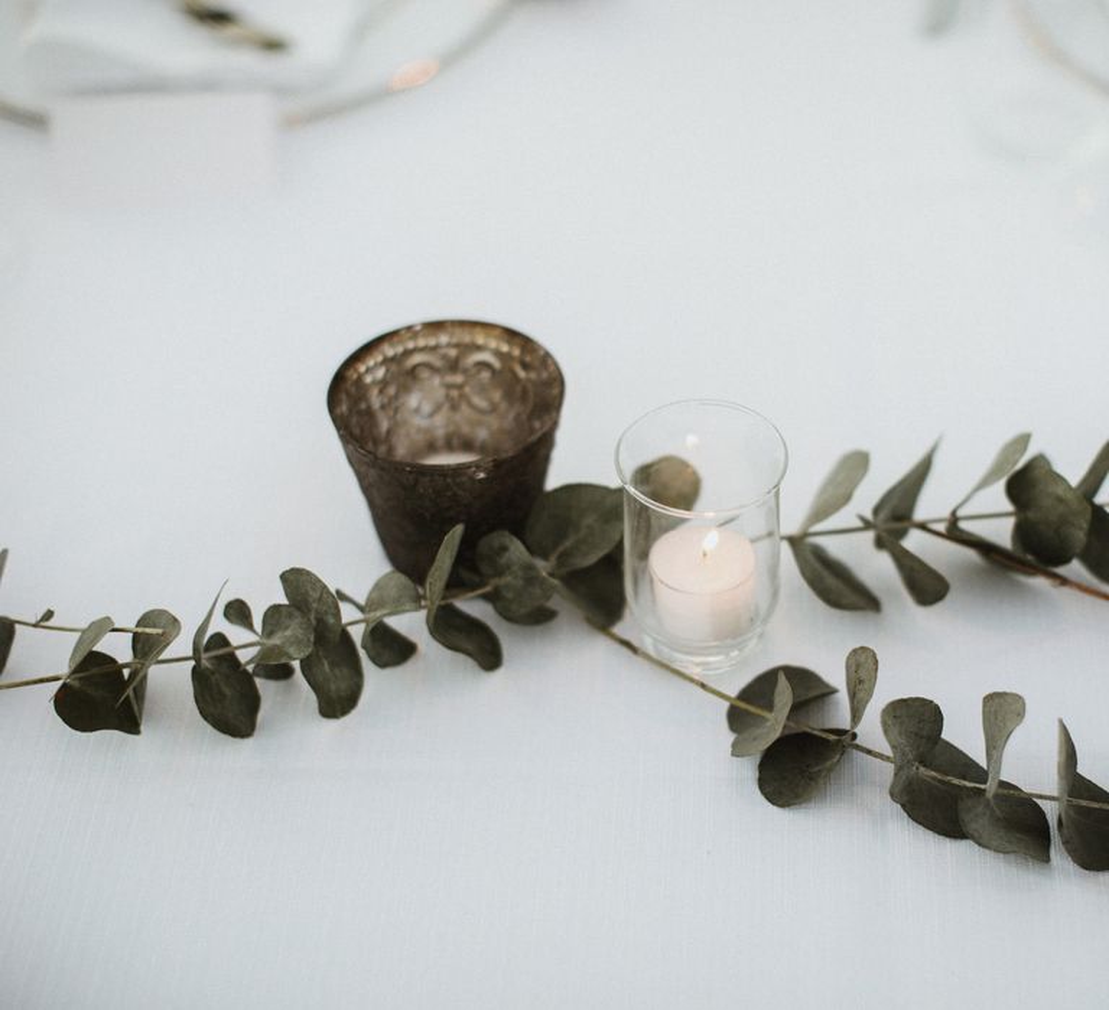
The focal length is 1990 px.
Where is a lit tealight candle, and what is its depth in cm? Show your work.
Location: (703, 583)
Endpoints: (685, 527), (724, 641)
Span in pixels = √((724 - 685)² + (641 - 527)²) = 120 px
Physical span ≈ 3.8 cm
Depth = focal length · physical span / span in pixels = 1990 · 3.8 / 120 = 63.0 cm
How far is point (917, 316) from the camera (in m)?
0.785
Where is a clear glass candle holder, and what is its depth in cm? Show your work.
Location: (706, 533)
Endpoints: (701, 671), (703, 400)
Span in pixels = √((703 - 701)² + (671 - 400)²) = 271 px
Physical span ≈ 8.7 cm
Depth = focal length · physical span / span in pixels = 1990 · 8.7 / 271 = 63.9 cm
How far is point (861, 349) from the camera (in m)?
0.772
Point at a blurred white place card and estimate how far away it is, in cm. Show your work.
Location: (163, 147)
Endpoints: (54, 150), (273, 145)
Span in pixels = √((273 - 54)² + (150 - 145)²) = 219 px
Physical span ≈ 9.6 cm
Depth = focal length · physical span / span in pixels = 1990 · 9.6 / 219 = 87.2 cm
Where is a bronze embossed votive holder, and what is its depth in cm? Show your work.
Location: (446, 432)
Endpoints: (394, 564), (487, 325)
Span in pixels = √((487 - 394)² + (564 - 325)²) = 256 px
Physical span ≈ 8.8 cm
Depth = focal length · physical span / span in pixels = 1990 · 8.8 / 256 = 68.4 cm
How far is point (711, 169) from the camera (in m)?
0.881
